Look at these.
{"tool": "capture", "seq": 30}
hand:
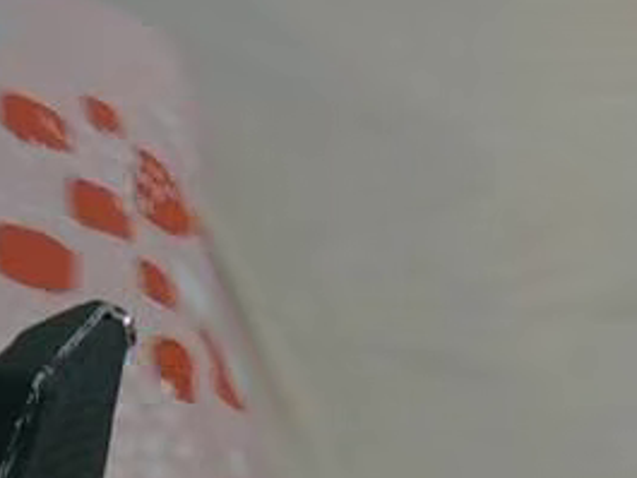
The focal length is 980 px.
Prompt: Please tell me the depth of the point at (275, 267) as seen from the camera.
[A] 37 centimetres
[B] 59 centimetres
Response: [B] 59 centimetres

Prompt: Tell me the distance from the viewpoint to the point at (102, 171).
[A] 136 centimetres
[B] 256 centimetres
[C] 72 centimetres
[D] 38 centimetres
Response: [D] 38 centimetres

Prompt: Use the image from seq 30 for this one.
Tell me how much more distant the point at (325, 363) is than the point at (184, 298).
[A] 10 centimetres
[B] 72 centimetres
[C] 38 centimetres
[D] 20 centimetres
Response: [D] 20 centimetres

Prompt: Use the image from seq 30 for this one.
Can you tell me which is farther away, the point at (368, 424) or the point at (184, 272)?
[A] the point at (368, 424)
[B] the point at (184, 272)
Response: [A] the point at (368, 424)

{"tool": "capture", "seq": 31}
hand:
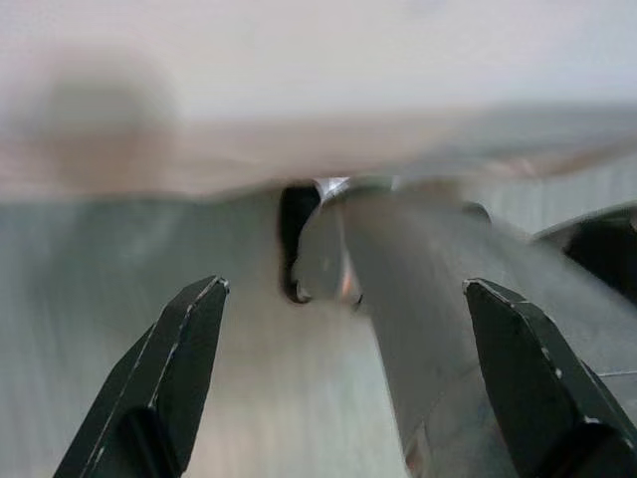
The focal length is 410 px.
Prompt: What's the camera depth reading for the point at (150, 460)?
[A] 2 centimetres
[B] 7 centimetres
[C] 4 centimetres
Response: [B] 7 centimetres

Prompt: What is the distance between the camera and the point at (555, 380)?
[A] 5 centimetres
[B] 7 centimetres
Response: [B] 7 centimetres

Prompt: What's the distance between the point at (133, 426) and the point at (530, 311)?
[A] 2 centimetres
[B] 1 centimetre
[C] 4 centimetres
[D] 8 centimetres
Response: [D] 8 centimetres

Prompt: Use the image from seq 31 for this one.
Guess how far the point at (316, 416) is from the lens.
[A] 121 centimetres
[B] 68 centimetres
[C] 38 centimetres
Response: [B] 68 centimetres

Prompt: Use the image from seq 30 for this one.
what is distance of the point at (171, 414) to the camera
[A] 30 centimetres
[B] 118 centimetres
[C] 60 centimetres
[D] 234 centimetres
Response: [A] 30 centimetres

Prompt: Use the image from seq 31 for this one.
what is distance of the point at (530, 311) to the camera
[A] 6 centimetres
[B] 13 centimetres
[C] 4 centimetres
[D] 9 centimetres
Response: [D] 9 centimetres

